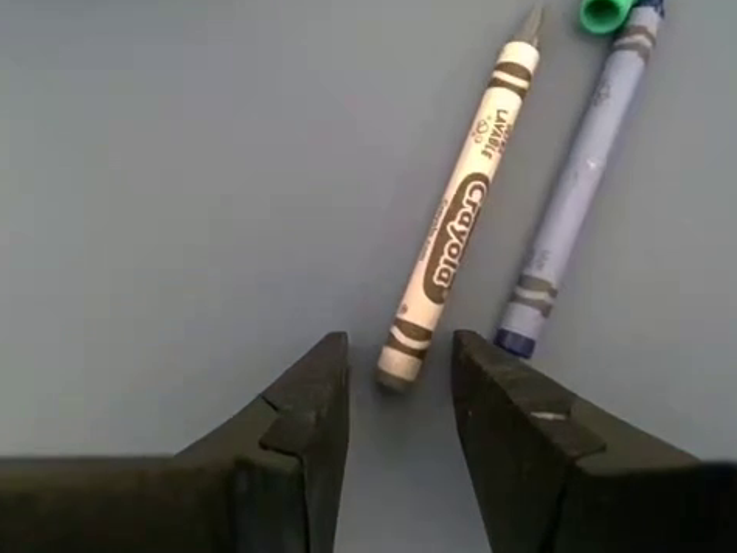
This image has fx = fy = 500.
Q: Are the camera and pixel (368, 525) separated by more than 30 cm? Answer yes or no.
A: no
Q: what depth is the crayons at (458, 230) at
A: The crayons at (458, 230) appears at a camera distance of 10.6 cm.
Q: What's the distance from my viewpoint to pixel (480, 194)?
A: Pixel (480, 194) is at a depth of 10.7 cm.
